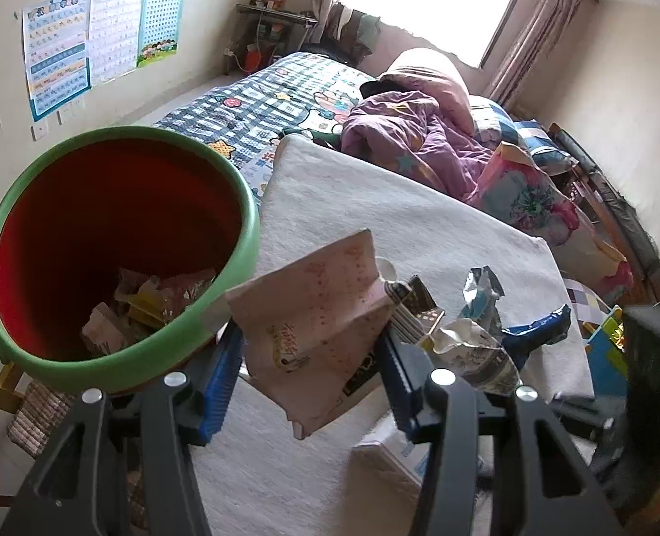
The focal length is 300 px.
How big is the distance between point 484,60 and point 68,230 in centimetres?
304.5

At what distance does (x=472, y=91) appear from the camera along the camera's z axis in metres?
2.232

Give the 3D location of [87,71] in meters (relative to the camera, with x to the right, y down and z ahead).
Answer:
(-1.205, -0.966, 0.853)

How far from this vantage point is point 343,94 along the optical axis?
1.428 m

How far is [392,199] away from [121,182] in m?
0.320

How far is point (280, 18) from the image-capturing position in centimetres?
193.8

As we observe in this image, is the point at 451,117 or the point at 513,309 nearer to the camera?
the point at 513,309

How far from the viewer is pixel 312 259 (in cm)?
10.6

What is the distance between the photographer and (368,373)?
0.107 m

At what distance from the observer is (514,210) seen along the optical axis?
2.525 feet

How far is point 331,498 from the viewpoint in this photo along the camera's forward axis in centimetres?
15.6

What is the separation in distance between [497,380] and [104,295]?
44.3 cm

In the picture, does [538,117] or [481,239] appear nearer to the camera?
[481,239]

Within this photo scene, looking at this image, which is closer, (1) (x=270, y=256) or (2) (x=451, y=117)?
(1) (x=270, y=256)

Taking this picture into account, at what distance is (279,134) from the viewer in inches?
38.75

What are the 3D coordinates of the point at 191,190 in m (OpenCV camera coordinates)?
(-0.135, -0.074, 0.261)

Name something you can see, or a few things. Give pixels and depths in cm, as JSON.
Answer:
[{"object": "bed", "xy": [274, 97], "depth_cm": 115.5}, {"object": "white cloth", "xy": [361, 213], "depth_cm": 32.8}, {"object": "bin", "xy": [119, 252], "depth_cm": 30.2}]

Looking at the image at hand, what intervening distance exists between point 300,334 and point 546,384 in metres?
0.353
